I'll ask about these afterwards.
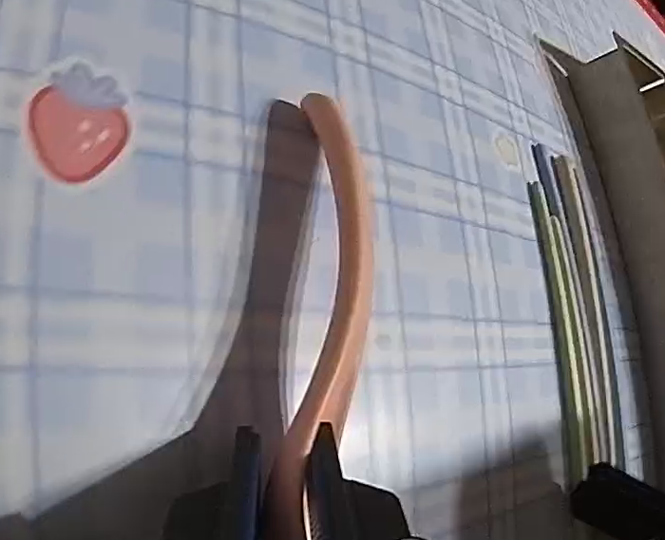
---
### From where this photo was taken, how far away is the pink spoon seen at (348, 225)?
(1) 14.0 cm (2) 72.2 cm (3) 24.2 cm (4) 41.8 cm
(1) 14.0 cm

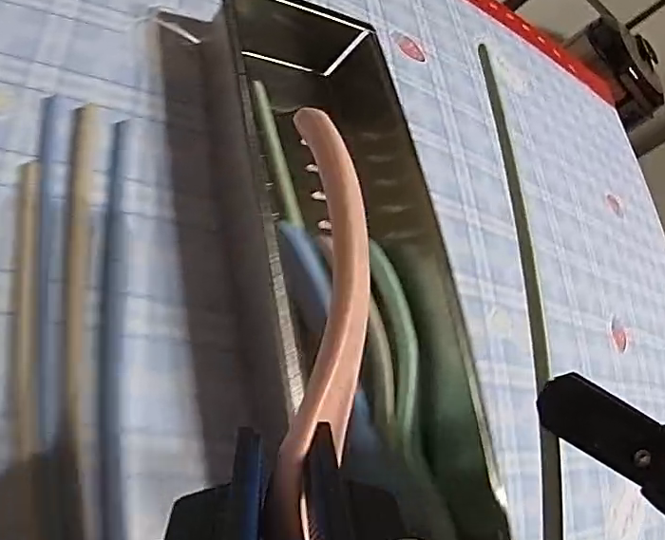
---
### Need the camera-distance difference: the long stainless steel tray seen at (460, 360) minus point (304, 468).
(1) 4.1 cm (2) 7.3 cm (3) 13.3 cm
(3) 13.3 cm

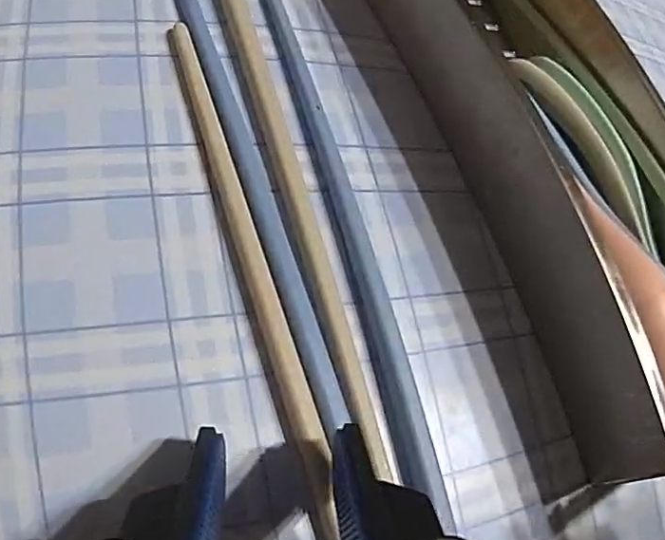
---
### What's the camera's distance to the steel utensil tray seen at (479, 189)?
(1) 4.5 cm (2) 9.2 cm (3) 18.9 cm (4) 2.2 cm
(3) 18.9 cm

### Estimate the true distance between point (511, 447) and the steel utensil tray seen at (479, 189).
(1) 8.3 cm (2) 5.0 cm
(1) 8.3 cm

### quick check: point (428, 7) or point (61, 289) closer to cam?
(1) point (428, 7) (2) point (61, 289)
(2) point (61, 289)

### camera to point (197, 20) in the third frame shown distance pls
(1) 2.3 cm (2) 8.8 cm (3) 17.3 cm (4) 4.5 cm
(3) 17.3 cm

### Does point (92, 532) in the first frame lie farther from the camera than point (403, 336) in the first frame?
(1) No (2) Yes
(1) No

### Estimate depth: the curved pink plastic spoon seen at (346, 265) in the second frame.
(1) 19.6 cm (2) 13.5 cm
(2) 13.5 cm

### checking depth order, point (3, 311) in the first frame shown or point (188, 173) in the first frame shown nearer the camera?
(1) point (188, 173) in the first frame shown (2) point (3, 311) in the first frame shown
(2) point (3, 311) in the first frame shown

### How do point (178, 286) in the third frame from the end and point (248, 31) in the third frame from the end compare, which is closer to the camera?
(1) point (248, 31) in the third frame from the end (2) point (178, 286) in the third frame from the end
(2) point (178, 286) in the third frame from the end

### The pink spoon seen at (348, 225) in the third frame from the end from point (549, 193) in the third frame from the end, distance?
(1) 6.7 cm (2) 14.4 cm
(2) 14.4 cm

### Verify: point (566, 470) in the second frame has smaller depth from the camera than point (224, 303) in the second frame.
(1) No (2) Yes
(1) No

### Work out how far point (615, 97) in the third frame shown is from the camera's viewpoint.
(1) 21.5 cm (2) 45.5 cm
(1) 21.5 cm

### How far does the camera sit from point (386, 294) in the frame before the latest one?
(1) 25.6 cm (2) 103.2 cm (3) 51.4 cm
(1) 25.6 cm

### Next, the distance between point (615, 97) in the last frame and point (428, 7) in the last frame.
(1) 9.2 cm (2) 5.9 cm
(1) 9.2 cm

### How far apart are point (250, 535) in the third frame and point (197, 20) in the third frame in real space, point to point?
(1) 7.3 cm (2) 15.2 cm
(2) 15.2 cm

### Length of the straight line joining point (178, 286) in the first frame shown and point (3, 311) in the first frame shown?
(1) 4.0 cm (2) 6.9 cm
(1) 4.0 cm

